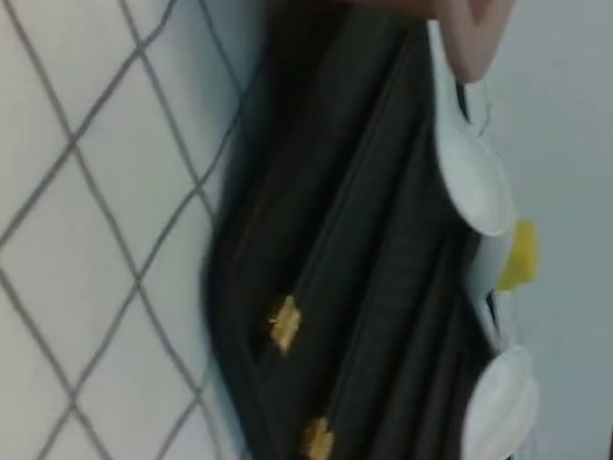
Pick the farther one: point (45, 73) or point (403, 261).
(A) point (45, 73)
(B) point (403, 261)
B

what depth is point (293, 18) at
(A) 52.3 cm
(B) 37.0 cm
B

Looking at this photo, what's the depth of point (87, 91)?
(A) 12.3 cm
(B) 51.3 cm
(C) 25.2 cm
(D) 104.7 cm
C

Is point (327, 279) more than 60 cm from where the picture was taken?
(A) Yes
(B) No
B

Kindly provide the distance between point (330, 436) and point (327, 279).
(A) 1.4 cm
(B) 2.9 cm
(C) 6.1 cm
C

